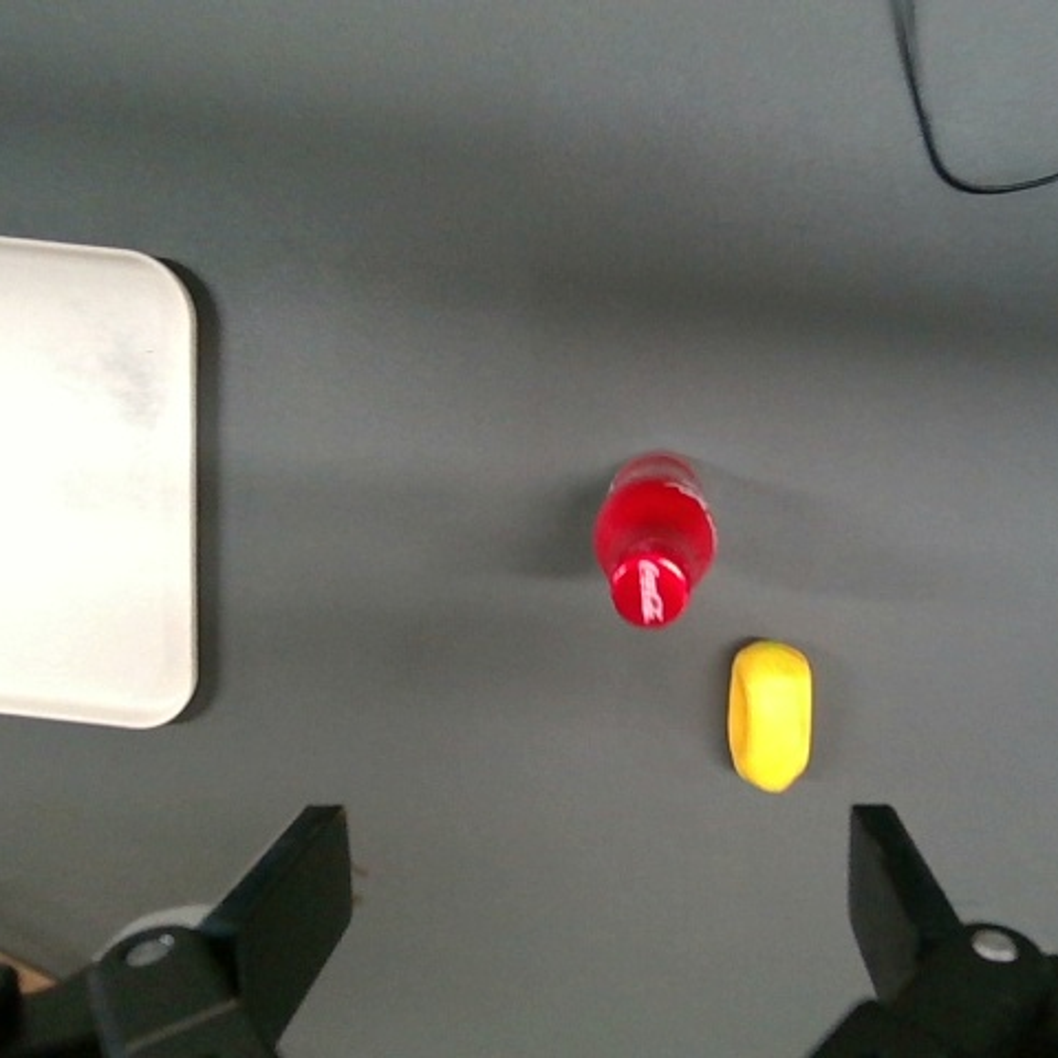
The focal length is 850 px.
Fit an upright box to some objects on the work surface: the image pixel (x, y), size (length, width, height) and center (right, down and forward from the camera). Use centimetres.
- yellow block: [770, 688], [7.8, 4.0, 4.5], [12.8, 9.6, 45.0] cm

